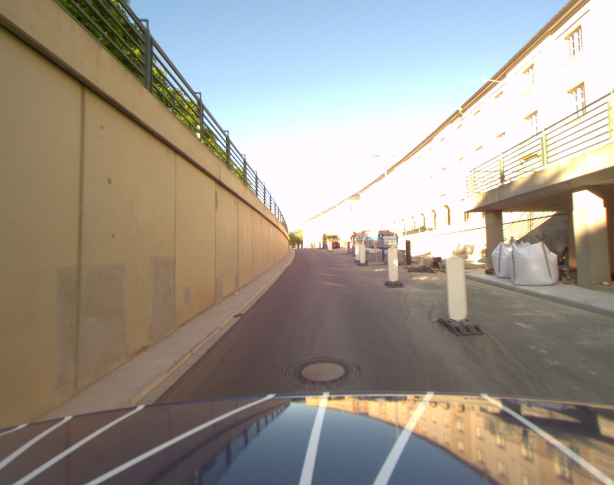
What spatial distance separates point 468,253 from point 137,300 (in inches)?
878

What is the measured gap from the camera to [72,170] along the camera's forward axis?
3.21 metres

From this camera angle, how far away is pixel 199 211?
628 centimetres

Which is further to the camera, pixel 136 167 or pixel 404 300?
pixel 404 300

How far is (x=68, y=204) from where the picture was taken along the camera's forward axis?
3.14 metres

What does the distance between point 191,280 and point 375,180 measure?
194 ft

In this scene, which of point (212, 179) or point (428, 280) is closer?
point (212, 179)

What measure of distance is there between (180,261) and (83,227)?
2203 millimetres

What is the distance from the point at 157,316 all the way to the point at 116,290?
1026 mm

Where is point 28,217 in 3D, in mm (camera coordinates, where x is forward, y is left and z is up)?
(2740, 2320, 207)

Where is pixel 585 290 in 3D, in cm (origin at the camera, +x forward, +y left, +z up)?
(715, -685, -118)

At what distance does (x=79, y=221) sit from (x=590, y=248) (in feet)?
32.3

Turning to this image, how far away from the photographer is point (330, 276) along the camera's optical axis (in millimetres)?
13383

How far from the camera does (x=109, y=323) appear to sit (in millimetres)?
3689

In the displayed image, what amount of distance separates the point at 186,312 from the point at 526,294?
8438mm

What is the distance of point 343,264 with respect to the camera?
19748mm

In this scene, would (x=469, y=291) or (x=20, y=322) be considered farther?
(x=469, y=291)

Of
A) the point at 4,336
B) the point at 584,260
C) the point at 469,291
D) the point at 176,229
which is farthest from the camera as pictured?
the point at 469,291

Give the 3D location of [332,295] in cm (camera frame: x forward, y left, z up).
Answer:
(921, -79, -159)

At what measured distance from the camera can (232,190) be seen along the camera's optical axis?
27.2 ft

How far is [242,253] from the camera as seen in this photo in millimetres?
9706

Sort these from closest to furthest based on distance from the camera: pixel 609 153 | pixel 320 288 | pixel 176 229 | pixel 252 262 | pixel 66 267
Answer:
pixel 66 267, pixel 176 229, pixel 609 153, pixel 320 288, pixel 252 262

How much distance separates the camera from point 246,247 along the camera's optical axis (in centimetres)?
1021
